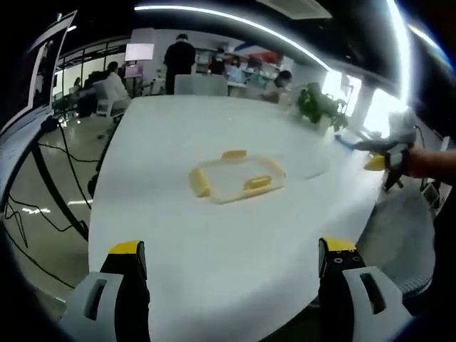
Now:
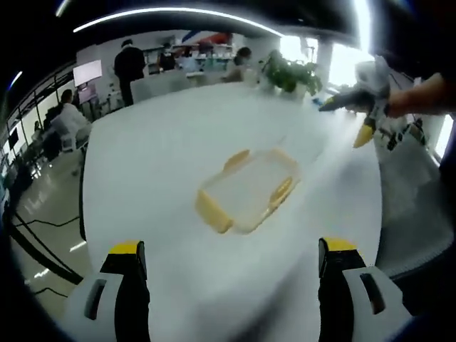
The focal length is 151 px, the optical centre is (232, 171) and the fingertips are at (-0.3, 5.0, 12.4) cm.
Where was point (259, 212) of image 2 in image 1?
[233, 193]
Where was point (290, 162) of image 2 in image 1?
[280, 172]
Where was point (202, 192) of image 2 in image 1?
[198, 168]
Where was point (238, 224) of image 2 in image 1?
[214, 196]
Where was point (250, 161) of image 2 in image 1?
[246, 161]
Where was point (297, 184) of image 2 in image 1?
[278, 188]
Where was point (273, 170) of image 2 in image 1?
[260, 171]
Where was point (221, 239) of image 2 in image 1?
[196, 202]
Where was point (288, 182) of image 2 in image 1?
[265, 180]
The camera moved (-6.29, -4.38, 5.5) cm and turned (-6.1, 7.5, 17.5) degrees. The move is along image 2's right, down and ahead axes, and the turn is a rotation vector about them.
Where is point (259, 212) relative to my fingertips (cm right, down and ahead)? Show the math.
Match in image 1: (233, 193)
Lens distortion: small
Without the rotation = (233, 193) rotated by (6.1, -7.5, -17.5) degrees = (218, 179)
Parallax in x = 218 - 259 = -41 px
Pixels from centre = 218 - 232 = -14 px
Depth = (focal length * move right - pixels from centre * move ahead) / parallax = (151 * (-6.29) - (-14) * 5.5) / (-41) = (-949.79 - (-77)) / (-41) = -872.79 / (-41) = 21.3 cm
Right of the camera: about 4.0 cm
Down from the camera: about 6.0 cm
Offset = (right, down, depth) - fingertips = (4.0, 6.0, 21.3) - (-0.3, 5.0, 12.4) = (4.3, 1.0, 8.9) cm
Would the fingertips close on that exact spot? no
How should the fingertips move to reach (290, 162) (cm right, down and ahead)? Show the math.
Match in image 1: (280, 172)
Lens distortion: small
Without the rotation = (280, 172) rotated by (6.1, -7.5, -17.5) degrees = (255, 145)
Parallax in x = 255 - 290 = -35 px
Pixels from centre = 255 - 232 = 23 px
Depth = (focal length * move right - pixels from centre * move ahead) / parallax = (151 * (-6.29) - 23 * 5.5) / (-35) = (-949.79 - 126.5) / (-35) = -1076.29 / (-35) = 30.8 cm
Right of the camera: about 12.5 cm
Down from the camera: about -2.0 cm
Offset = (right, down, depth) - fingertips = (12.5, -2.0, 30.8) - (-0.3, 5.0, 12.4) = (12.8, -7.0, 18.4) cm
Would the fingertips close on that exact spot? no
